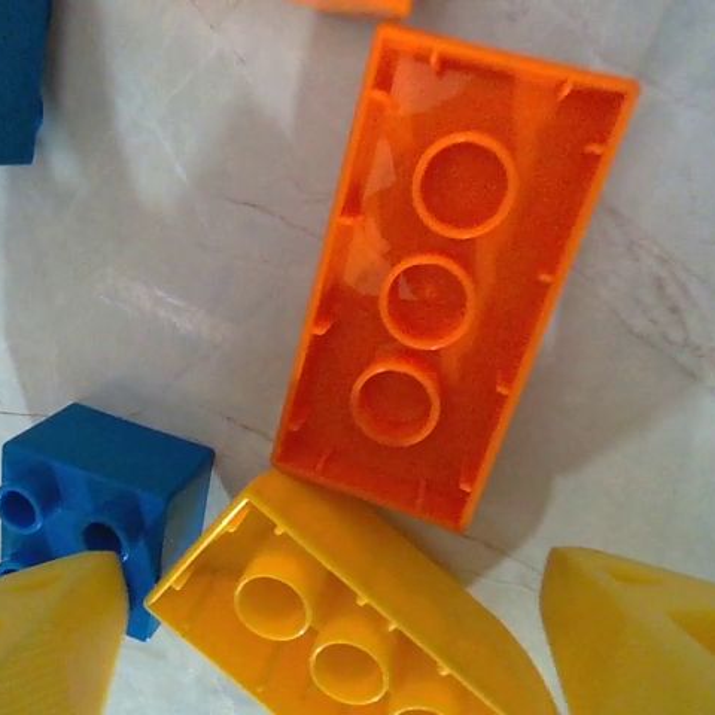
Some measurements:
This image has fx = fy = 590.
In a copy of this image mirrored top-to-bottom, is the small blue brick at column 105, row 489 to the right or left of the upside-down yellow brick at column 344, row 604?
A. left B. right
A.
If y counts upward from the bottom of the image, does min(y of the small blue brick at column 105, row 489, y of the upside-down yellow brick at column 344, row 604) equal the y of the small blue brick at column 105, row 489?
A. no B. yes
A.
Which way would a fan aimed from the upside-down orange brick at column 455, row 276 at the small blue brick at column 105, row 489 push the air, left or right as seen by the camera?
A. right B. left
B.
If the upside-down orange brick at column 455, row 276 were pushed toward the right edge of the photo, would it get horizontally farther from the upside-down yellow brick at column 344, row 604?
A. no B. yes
B.
